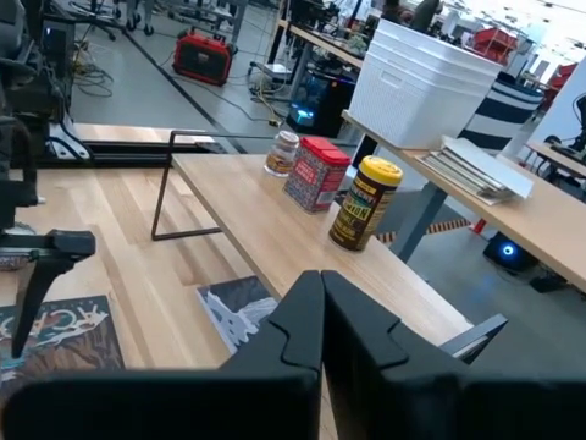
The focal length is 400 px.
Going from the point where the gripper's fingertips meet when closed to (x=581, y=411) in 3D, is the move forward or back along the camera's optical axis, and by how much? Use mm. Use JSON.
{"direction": "back", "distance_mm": 72}

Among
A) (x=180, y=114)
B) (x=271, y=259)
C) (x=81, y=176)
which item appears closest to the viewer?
(x=271, y=259)

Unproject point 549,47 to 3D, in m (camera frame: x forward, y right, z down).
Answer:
(3.757, 2.413, -1.623)

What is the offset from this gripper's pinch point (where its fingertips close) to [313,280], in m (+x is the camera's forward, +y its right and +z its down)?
(-0.015, -0.004, -0.004)

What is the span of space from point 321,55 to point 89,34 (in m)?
2.17

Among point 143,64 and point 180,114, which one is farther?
point 143,64

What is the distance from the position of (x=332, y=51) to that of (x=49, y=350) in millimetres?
3209

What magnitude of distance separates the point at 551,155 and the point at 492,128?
128.4 centimetres

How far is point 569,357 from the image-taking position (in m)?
1.93

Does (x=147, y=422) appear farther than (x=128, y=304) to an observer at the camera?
No

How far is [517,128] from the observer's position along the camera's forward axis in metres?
1.56

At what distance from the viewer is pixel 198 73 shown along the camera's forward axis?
360.8 cm

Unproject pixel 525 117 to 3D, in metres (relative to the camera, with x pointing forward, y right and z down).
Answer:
(1.535, 0.890, -0.391)

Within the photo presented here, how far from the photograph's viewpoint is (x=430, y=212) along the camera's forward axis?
5.166 ft

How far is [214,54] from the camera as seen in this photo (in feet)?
11.60

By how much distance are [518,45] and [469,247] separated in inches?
98.07

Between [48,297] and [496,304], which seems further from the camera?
[496,304]

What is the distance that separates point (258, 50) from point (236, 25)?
1.251 ft

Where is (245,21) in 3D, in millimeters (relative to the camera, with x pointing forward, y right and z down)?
(4934, -587, -2465)

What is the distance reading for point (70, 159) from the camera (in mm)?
675

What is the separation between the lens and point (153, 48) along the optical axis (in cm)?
402.3

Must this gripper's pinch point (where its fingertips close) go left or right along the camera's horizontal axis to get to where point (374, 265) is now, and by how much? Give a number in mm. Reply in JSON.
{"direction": "right", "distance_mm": 86}

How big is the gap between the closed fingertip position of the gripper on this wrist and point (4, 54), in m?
0.37

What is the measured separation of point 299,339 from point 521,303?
2.52m

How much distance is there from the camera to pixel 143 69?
3412mm

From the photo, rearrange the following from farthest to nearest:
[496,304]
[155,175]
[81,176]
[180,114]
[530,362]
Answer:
[180,114] → [496,304] → [530,362] → [155,175] → [81,176]

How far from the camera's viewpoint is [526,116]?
153.2 cm
